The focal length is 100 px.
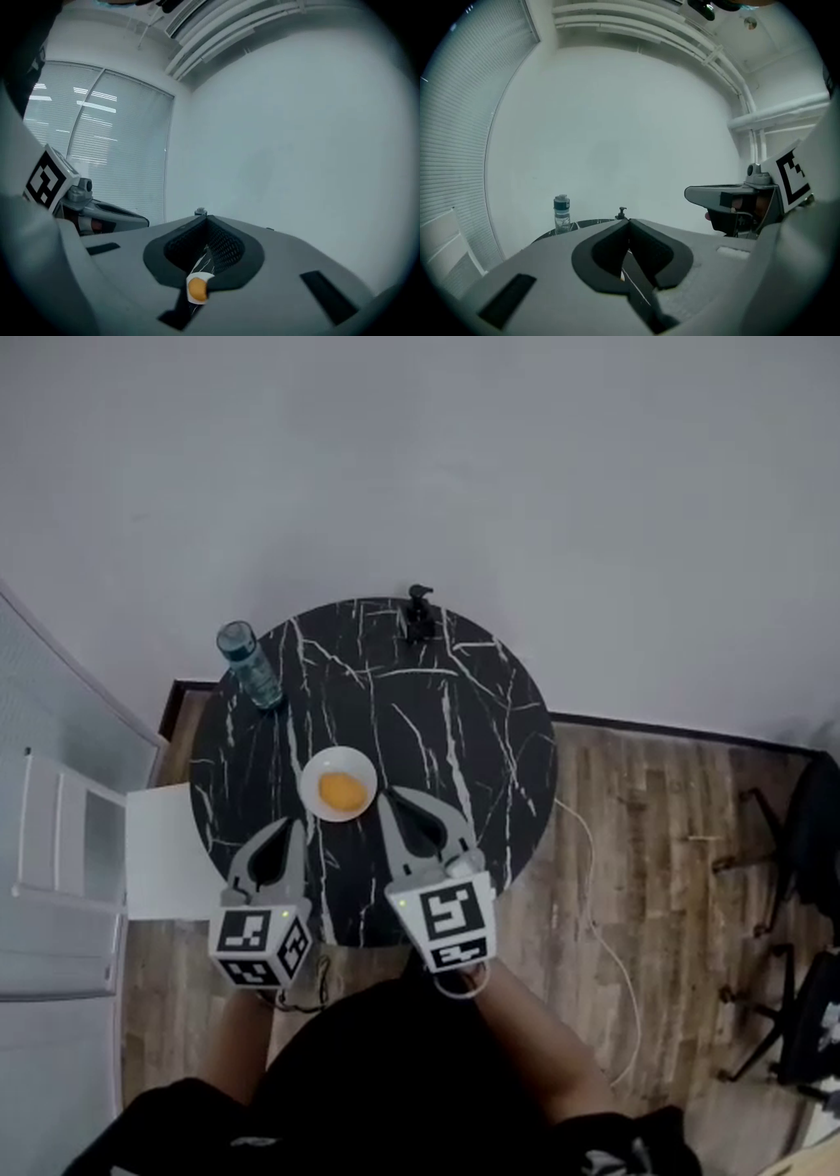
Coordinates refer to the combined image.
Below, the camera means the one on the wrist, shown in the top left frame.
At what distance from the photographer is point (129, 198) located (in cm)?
87.6

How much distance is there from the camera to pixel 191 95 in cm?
157.0

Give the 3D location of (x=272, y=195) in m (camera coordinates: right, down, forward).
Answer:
(0.437, 0.201, 0.607)

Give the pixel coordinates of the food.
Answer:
[195, 289]

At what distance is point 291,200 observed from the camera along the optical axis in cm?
52.1

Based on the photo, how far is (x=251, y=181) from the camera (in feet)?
2.385

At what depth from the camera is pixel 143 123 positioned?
1.044m

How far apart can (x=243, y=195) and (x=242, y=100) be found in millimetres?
909

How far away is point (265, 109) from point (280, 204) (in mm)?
744

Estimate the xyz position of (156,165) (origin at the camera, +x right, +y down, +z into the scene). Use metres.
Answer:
(-0.662, -0.025, 1.141)

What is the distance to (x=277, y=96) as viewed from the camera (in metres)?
0.619

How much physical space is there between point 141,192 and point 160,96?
135.4cm

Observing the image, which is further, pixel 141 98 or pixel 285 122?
pixel 141 98

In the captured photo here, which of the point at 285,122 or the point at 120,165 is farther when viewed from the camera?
the point at 120,165

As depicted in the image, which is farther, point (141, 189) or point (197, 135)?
point (197, 135)

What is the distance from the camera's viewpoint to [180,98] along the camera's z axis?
1.429 m

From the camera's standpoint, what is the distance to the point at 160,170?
1167 millimetres

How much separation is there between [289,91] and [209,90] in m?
1.073
